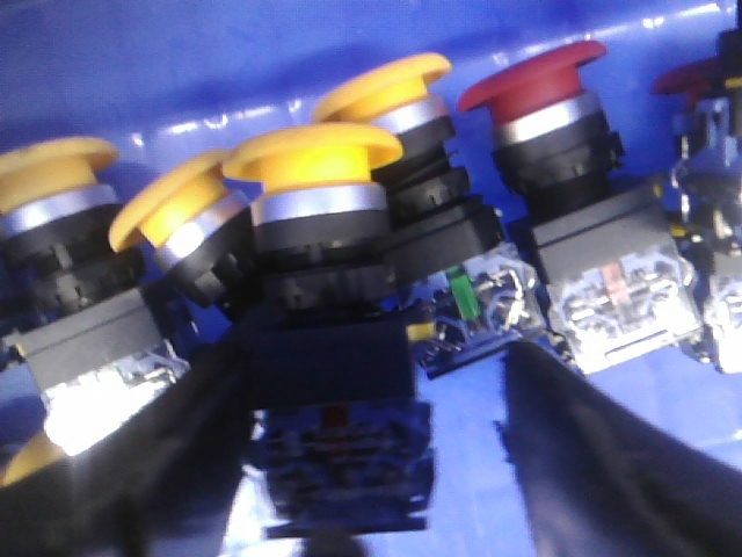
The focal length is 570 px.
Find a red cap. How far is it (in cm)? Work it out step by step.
Pixel: (545, 80)
Opposite edges: (525, 61), (543, 107)
Size in the image = sqrt((543 - 525)^2 + (107 - 61)^2) = 49 px
Real size ≈ 1.2 cm
Distance = focal length * real size / size in the image = 570 * 1.2 / 49 = 14.0 cm
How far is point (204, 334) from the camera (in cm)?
16.6
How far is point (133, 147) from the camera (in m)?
0.170
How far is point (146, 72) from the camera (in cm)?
16.9
